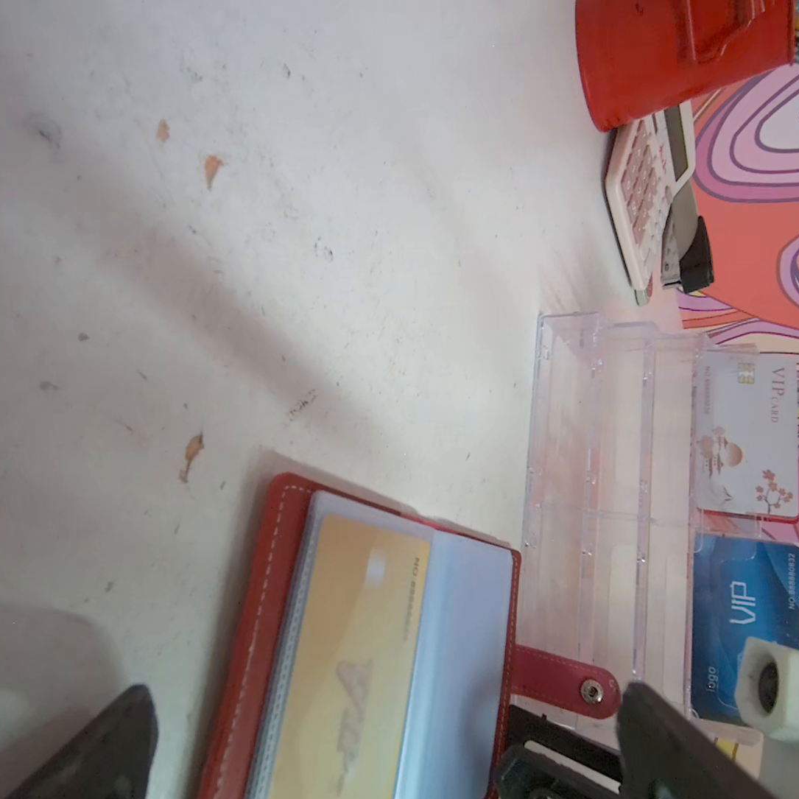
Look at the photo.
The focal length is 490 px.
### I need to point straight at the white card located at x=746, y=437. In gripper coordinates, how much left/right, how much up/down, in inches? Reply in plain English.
Shift 8.1 inches to the right and 1.6 inches down.

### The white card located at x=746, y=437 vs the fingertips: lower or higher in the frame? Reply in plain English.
In the frame, the white card located at x=746, y=437 appears higher than the fingertips.

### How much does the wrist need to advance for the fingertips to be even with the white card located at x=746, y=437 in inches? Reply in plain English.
7.3 inches more.

